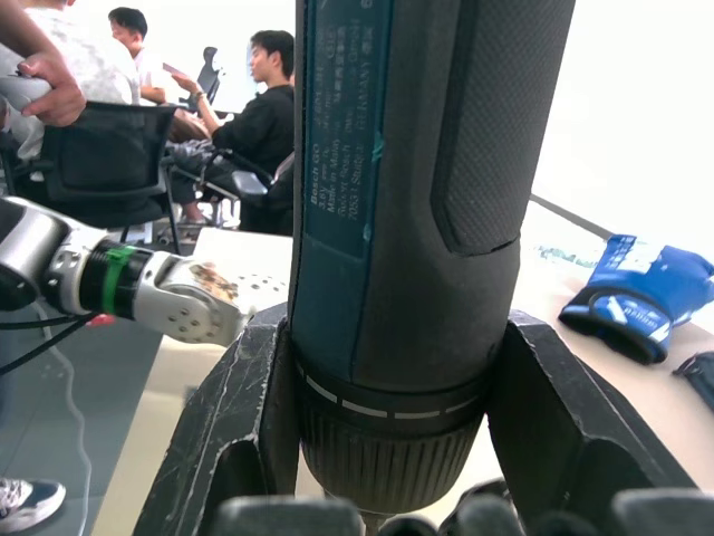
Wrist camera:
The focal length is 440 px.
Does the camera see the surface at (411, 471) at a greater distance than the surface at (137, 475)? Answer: nope
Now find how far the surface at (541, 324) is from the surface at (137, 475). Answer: It comes to 29.6cm.
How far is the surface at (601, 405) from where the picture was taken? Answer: 6.1cm or so.
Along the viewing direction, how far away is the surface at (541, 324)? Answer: 7.7cm, roughly.
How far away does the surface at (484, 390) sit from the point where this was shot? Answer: Estimated at 7.7cm.
